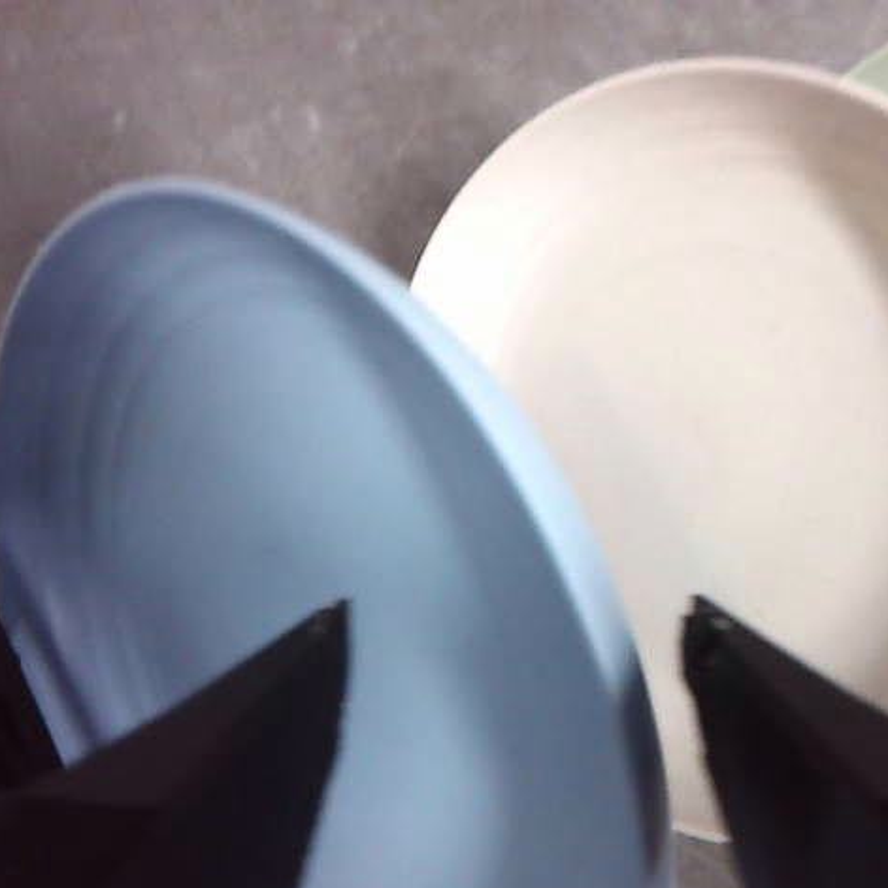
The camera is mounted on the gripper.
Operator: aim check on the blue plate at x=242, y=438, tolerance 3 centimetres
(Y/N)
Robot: N
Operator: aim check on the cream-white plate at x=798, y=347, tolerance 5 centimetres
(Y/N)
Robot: N
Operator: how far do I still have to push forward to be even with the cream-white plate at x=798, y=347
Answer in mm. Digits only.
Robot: 92
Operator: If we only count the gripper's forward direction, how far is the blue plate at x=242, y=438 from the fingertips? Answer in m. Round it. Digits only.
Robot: 0.05
